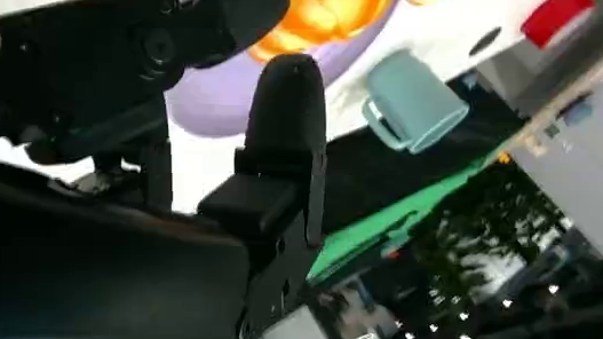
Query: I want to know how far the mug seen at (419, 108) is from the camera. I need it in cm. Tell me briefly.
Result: From where the picture was taken, the mug seen at (419, 108) is about 47.2 cm away.
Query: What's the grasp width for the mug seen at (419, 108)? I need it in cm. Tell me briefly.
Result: The breadth of the mug seen at (419, 108) is about 10.9 cm.
